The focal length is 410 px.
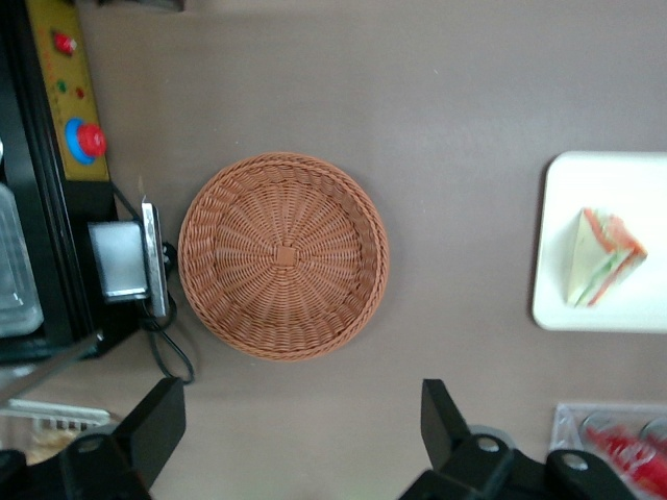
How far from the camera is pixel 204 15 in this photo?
55.6cm

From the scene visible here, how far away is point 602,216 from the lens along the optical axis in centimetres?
59.2

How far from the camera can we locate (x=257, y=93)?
573 millimetres

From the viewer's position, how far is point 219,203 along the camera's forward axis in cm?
56.9

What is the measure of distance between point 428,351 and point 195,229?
398 millimetres

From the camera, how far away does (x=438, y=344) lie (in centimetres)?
63.7

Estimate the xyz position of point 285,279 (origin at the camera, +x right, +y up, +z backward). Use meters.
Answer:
(-0.076, -0.036, -0.601)

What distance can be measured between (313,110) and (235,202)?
0.173 metres

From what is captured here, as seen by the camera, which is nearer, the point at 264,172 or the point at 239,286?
the point at 264,172

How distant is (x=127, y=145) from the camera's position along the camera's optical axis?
0.584 meters

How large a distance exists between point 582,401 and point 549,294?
19.5 cm

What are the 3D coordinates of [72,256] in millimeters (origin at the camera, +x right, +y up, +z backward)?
(-321, -2, -488)

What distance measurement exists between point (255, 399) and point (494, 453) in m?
0.607

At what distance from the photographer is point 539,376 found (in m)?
0.647

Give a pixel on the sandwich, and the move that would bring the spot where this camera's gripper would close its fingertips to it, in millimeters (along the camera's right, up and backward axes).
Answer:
(604, 257), offset (364, 49, -362)

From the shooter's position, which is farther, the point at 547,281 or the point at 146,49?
the point at 547,281

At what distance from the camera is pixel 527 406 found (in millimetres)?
656
